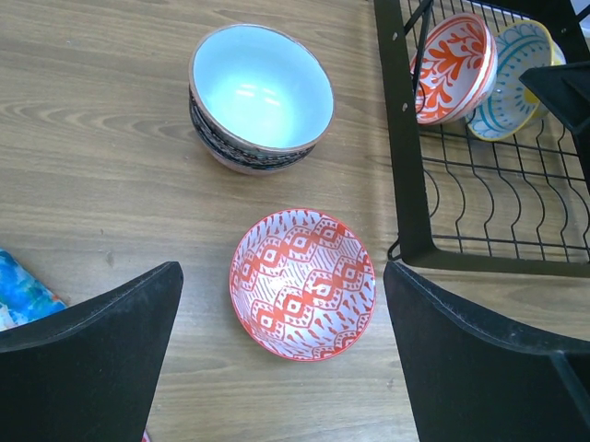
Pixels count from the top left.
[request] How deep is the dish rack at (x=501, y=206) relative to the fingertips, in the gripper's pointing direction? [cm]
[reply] 21.1cm.
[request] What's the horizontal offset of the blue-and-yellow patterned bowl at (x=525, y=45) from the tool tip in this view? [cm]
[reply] Right 25.0cm.
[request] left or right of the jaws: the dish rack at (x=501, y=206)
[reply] Right.
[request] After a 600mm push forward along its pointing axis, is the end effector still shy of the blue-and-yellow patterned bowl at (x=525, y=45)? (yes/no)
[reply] No.
